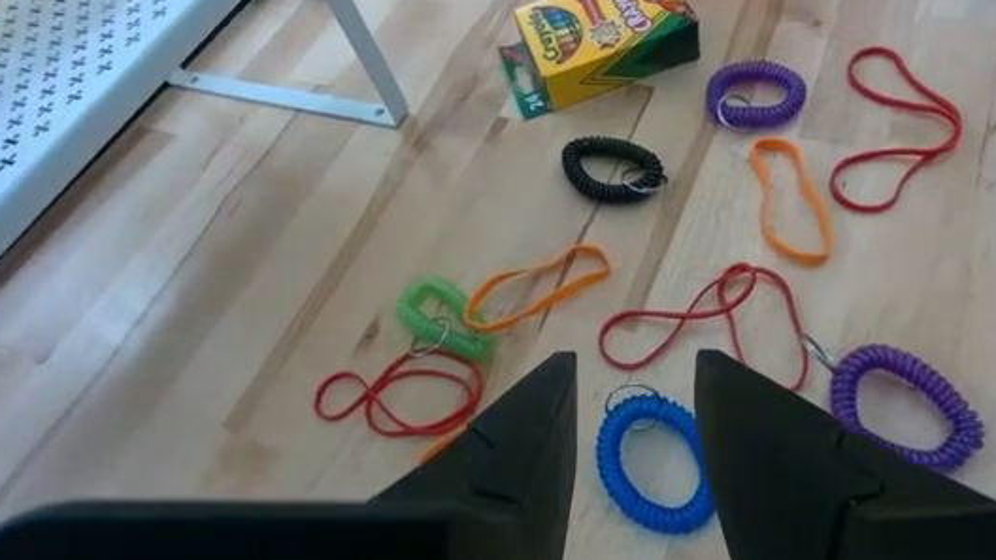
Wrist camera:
- camera depth of the black coil at (608, 148) (millimeters): 340
- gripper-frame up/down to the yellow-and-green crayon box at (608, 32) (millimeters; positive means down): -62
- the green coil at (440, 334) forward offset from the fingertips along the approach axis (millimeters): 172
- the green coil at (440, 334) sideways correction (millimeters; positive means right): -80
- forward distance from the gripper tips along the approach axis to the yellow-and-green crayon box at (608, 32) (millimeters): 286
